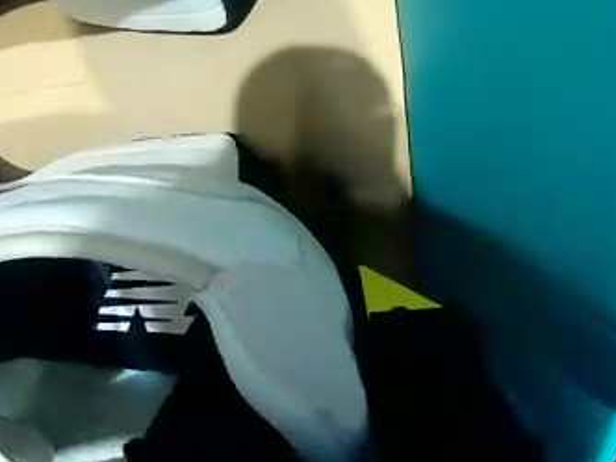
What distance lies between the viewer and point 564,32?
59 millimetres

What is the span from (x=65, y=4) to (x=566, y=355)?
0.19 m

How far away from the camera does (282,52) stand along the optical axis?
0.499ft

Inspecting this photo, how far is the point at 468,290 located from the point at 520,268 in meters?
0.04

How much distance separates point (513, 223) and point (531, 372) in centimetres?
4.5

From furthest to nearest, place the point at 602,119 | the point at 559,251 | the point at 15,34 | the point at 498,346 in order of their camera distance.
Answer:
the point at 15,34 > the point at 498,346 > the point at 559,251 > the point at 602,119

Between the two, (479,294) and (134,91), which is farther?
(134,91)

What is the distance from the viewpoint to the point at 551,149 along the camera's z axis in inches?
2.92

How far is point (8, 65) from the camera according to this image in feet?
0.46

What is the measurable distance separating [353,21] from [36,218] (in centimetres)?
14.2

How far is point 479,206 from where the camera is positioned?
116mm

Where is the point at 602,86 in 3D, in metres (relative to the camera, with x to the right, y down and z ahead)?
(0.054, -0.023, 0.053)

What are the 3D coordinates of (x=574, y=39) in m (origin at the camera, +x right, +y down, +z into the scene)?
(0.052, -0.034, 0.057)

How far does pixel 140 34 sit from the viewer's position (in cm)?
14.4

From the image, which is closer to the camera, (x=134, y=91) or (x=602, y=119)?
(x=602, y=119)

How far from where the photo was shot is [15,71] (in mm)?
143

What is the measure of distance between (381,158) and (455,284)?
65mm

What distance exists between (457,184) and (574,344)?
72mm

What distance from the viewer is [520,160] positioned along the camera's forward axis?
3.47 inches

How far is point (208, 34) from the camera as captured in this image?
0.15 meters

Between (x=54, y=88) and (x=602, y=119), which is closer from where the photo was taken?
(x=602, y=119)

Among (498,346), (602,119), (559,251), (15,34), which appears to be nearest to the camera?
(602,119)

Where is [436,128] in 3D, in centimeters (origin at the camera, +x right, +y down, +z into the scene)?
(4.8, -3.7, 13.7)
